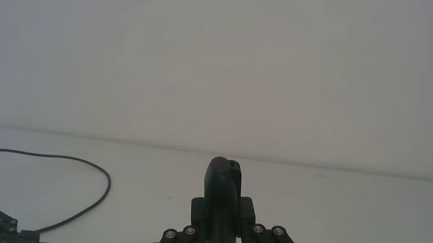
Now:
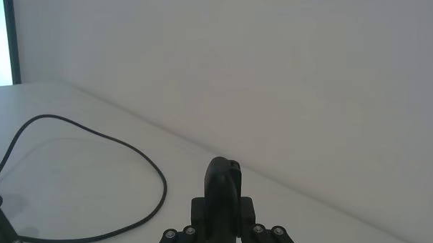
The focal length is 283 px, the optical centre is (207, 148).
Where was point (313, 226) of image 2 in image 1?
hidden
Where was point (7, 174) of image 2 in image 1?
out of view
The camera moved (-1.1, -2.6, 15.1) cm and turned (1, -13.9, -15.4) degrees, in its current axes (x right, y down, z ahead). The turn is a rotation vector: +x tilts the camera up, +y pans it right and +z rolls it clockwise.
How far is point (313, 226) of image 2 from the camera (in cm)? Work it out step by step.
In image 1: hidden, so can't triangulate
Depth by eye ≈ 41.5 cm
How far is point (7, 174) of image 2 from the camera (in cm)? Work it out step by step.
In image 1: out of view, so can't triangulate
Depth by eye ≈ 37.9 cm
